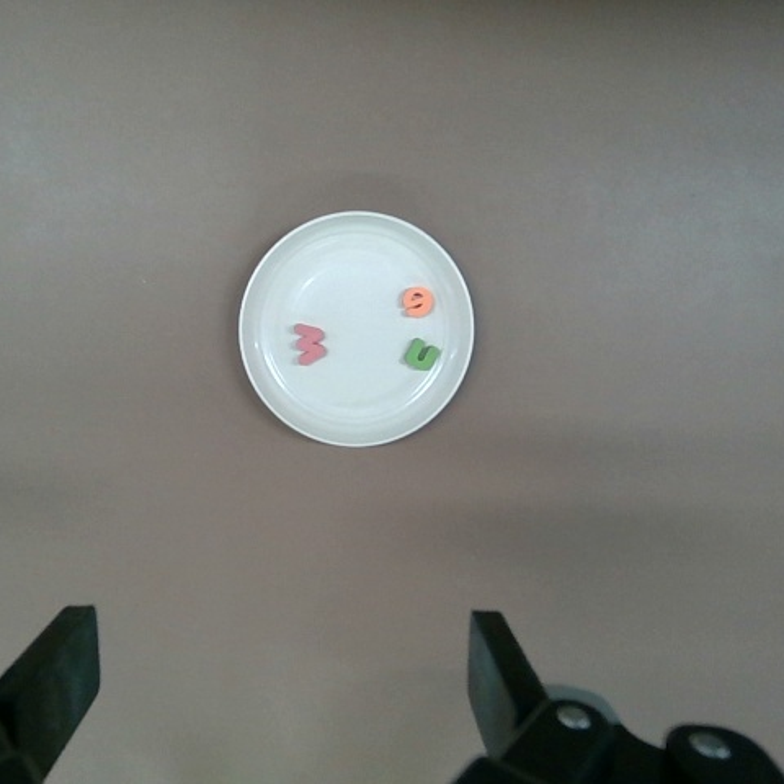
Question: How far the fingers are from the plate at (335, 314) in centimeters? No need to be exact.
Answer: Around 41cm to the plate at (335, 314).

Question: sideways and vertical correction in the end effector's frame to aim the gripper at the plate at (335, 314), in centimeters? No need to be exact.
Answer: You'd move 2cm to the right and 8cm up.

